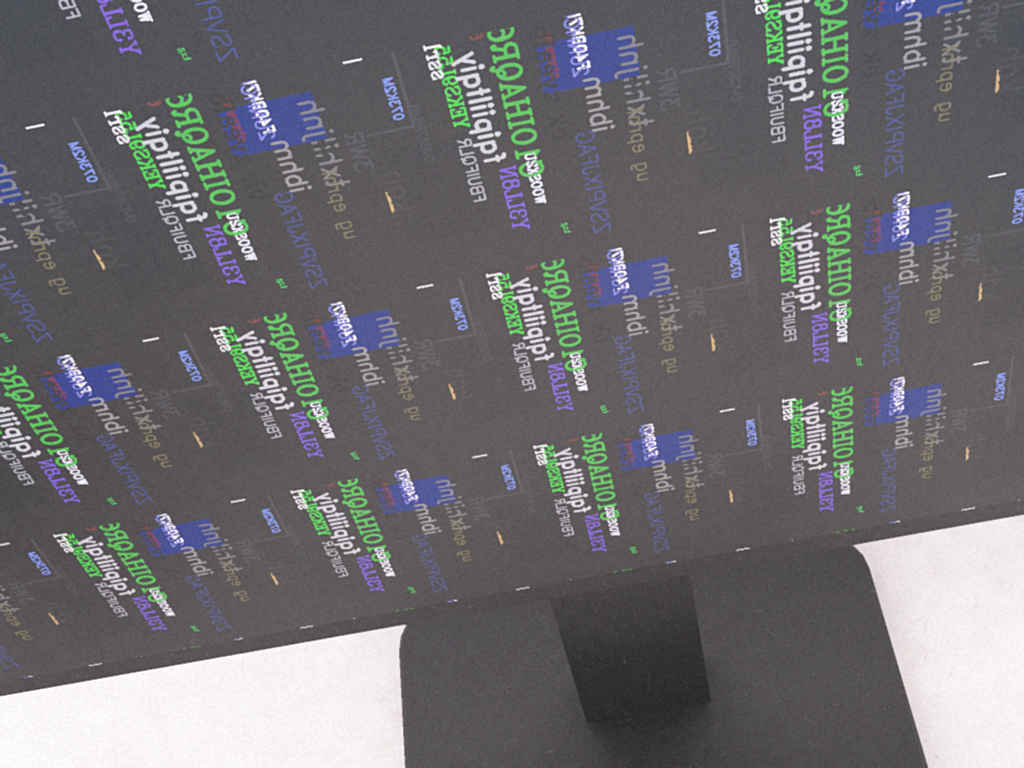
1. ok so the point at column 1004, row 705 and the point at column 47, row 91, which one is further away from the camera in this shot
Reply in plain English.
Of the pair the point at column 1004, row 705 and the point at column 47, row 91, the one farther out is the point at column 1004, row 705.
2. Camera-to-point at column 541, row 259 range in metres? Reply in plain English.
The distance between the lens and the point at column 541, row 259 is 0.44 meters.
3. Tell me the distance from the viewpoint to the point at column 826, row 590. Use metres. Reply in plain English.
Seen from the camera, the point at column 826, row 590 lies at a depth of 0.69 meters.
4. I'm trying to figure out if the point at column 657, row 706 or the point at column 23, row 606 is closer to the camera. Which? Reply in plain English.
The nearer to the camera, of the point at column 657, row 706 and the point at column 23, row 606, is the point at column 23, row 606.
